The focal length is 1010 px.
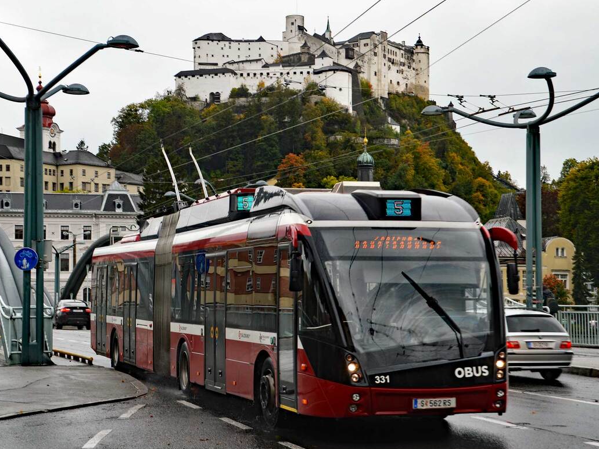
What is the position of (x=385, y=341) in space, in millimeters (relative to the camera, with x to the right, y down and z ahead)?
(899, 1221, 10603)

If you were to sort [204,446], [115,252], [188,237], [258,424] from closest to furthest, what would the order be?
[204,446], [258,424], [188,237], [115,252]

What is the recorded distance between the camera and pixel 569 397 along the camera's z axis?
15.8 metres

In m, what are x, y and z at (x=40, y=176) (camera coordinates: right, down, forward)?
(-5.60, -1.03, 21.87)

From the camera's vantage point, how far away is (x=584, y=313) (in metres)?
30.0

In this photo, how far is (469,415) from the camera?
1328 centimetres

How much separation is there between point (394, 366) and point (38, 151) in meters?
14.0

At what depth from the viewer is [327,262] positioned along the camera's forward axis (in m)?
11.0

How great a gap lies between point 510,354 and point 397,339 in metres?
8.29

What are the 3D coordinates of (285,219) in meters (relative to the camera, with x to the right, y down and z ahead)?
(-0.16, -0.05, 11.84)

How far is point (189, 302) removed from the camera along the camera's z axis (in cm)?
1600

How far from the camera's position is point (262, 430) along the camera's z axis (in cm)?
1198

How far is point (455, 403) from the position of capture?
418 inches

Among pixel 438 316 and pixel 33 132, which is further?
pixel 33 132

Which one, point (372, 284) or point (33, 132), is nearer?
point (372, 284)

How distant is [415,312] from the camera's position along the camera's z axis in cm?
1077

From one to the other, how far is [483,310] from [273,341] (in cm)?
257

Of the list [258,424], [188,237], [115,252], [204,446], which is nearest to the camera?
[204,446]

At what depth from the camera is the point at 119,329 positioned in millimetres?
21214

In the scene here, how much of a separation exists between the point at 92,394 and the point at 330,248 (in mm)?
6318

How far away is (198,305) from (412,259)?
523 cm

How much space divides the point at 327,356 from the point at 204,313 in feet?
15.6

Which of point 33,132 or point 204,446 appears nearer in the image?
point 204,446
